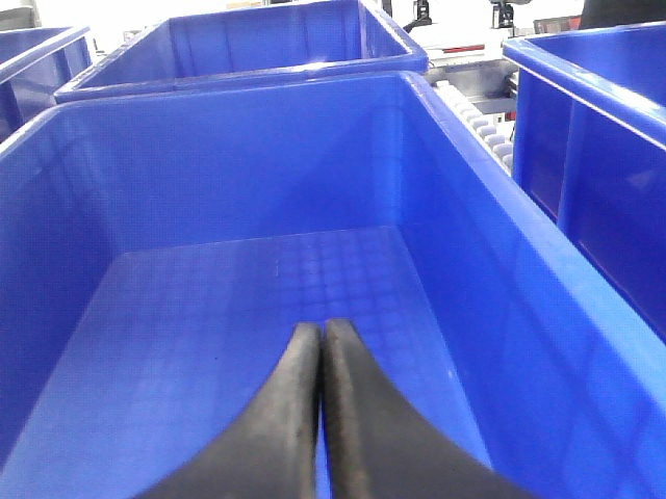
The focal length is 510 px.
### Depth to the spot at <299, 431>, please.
Roughly 7.3 centimetres.

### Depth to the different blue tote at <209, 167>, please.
Roughly 48.9 centimetres.

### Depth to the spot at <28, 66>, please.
Roughly 63.8 centimetres.

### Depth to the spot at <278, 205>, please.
Roughly 51.6 centimetres.

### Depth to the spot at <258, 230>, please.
Roughly 52.9 centimetres.

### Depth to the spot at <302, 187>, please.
Roughly 50.8 centimetres.

